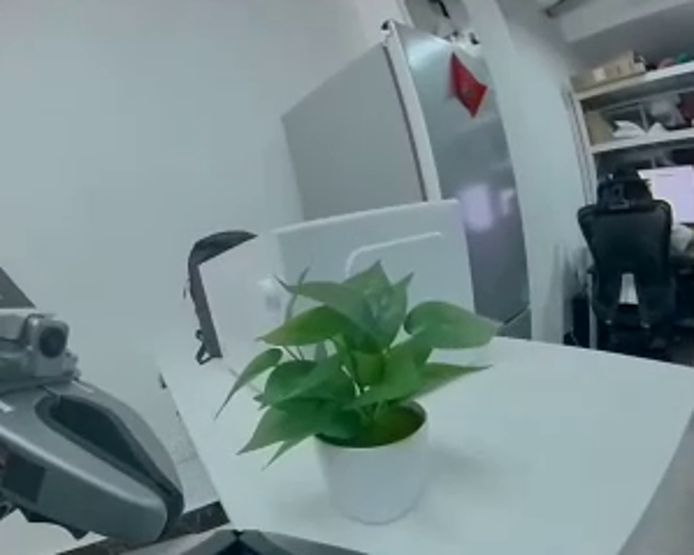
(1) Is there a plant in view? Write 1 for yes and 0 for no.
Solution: 1
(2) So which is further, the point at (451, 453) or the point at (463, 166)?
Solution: point at (463, 166)
